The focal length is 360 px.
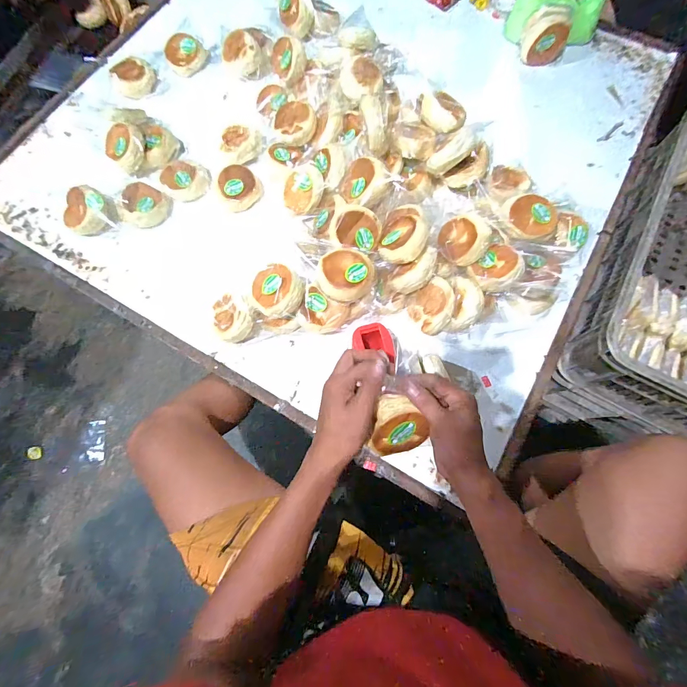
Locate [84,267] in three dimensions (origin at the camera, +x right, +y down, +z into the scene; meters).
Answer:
(-0.506, -0.149, 0.696)

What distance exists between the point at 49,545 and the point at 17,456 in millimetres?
251

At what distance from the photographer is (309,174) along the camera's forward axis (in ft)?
2.160

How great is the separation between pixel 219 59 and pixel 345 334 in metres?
0.713

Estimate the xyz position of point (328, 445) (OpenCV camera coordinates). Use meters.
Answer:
(-0.016, 0.106, 0.370)

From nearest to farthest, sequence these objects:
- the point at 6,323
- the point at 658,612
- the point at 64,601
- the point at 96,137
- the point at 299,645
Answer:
the point at 299,645 < the point at 658,612 < the point at 96,137 < the point at 64,601 < the point at 6,323

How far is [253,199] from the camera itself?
73.5 centimetres

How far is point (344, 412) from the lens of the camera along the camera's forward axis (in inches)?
14.65

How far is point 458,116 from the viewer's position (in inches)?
27.80

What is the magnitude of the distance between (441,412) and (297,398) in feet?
1.022

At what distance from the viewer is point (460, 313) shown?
60.1 cm

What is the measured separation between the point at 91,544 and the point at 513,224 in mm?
1200

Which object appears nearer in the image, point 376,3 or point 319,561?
point 319,561

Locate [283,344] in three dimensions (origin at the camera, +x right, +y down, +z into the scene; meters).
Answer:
(-0.114, 0.001, 0.678)

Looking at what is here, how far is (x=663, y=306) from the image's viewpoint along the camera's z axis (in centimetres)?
59.5

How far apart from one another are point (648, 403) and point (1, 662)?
147.3cm

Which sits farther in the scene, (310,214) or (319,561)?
(310,214)

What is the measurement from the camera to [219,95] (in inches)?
31.83

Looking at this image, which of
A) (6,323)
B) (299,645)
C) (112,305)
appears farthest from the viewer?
(6,323)

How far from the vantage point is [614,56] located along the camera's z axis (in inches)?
34.60

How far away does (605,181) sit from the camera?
75.7 centimetres

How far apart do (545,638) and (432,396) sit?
246mm

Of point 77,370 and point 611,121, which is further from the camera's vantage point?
point 77,370
